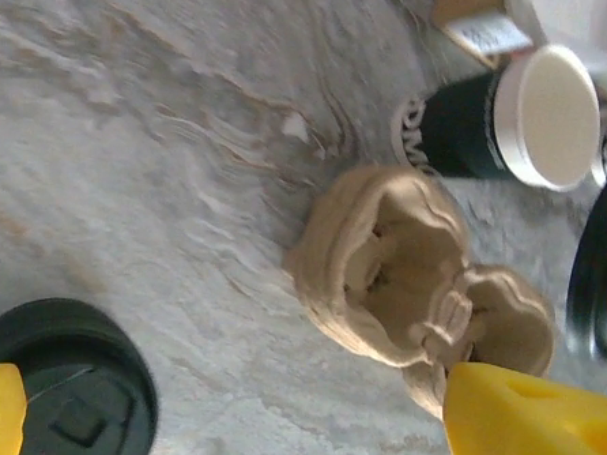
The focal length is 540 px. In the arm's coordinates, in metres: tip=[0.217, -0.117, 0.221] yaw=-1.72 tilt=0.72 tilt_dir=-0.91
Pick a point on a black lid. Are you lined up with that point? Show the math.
Black lid: at (93, 401)
Going straight down, the gripper lands at: (23, 282)
Offset right in the picture ~ 0.019 m
Offset up in the picture ~ -0.046 m
Picture right, in the arm's axes = (cos(yaw), sin(yaw)) = (cos(-1.72), sin(-1.72)) = (-0.149, -0.989)
Picture up, in the arm's axes = (-sin(yaw), cos(yaw)) = (0.989, -0.149)
Move = offset right * picture right + offset up * picture up = 0.019 * (-0.149, -0.989) + (-0.046) * (0.989, -0.149) = (-0.048, -0.012) m
Goal = tip + move = (0.217, -0.117) + (-0.048, -0.012) = (0.169, -0.129) m
Distance to move = sqrt((-0.048)**2 + (-0.012)**2) = 0.049 m
Lined up (within 0.02 m)? 0.049 >= 0.02, so no
